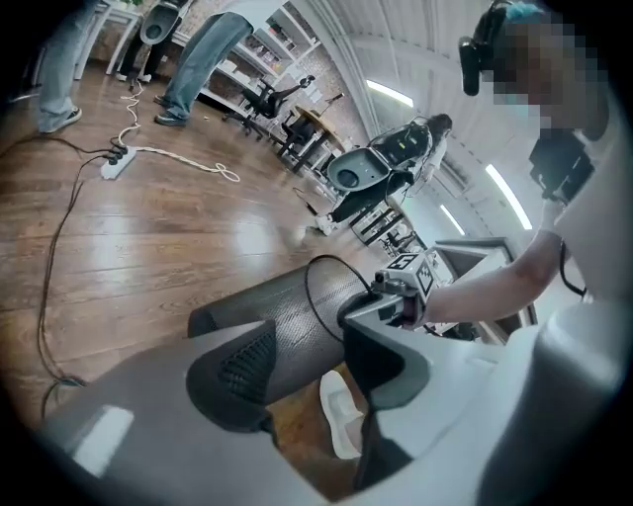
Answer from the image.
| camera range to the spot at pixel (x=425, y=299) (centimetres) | 21.0 |
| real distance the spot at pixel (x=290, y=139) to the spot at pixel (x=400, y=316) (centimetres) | 263.7 |
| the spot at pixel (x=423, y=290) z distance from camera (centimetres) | 21.2 |
